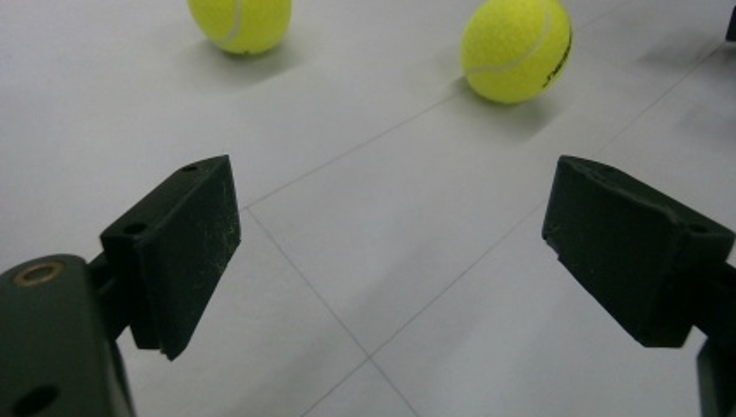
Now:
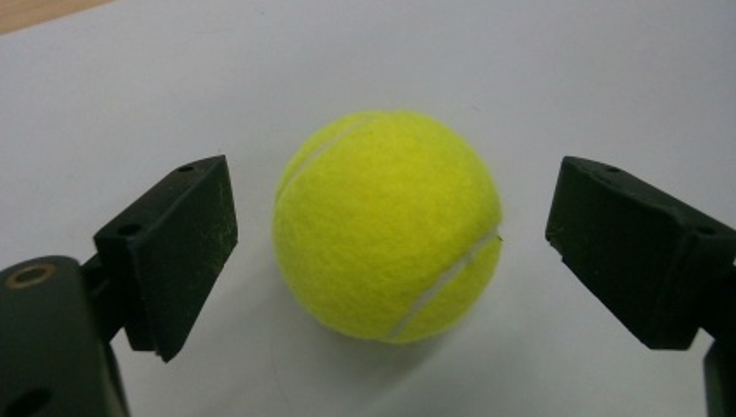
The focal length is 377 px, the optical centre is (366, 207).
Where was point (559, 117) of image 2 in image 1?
[354, 0]
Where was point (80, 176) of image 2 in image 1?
[86, 26]
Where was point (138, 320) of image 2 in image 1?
on the gripper
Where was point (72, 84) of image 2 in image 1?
out of view
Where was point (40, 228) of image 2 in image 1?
[64, 41]
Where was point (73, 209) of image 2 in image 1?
[82, 35]
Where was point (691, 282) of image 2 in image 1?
on the gripper
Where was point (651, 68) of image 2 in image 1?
out of view
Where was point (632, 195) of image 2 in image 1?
on the gripper
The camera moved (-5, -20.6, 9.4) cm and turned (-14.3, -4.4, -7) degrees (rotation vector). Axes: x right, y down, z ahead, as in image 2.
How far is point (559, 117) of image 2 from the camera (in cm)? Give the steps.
Same point in image 1: (354, 0)
Lens distortion: small
Corrected for the turn = (354, 0) rotated by (14.3, 4.4, 7) degrees = (421, -144)
Disparity in y = -144 - 117 = -261 px
Pixels from centre = -144 - 207 = -351 px
Depth = (focal length · move down - pixels from centre · move ahead) / disparity = (377 · (-20.6) - (-351) · 9.4) / (-261) = (-7766.2 - (-3299.4)) / (-261) = -4466.8 / (-261) = 17.1 cm
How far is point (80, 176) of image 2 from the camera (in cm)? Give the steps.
Same point in image 1: (86, 26)
Lens distortion: small
Corrected for the turn = (86, 26) rotated by (14.3, 4.4, 7) degrees = (116, -131)
Disparity in y = -131 - 176 = -307 px
Pixels from centre = -131 - 207 = -338 px
Depth = (focal length · move down - pixels from centre · move ahead) / disparity = (377 · (-20.6) - (-338) · 9.4) / (-307) = (-7766.2 - (-3177.2)) / (-307) = -4589 / (-307) = 14.9 cm
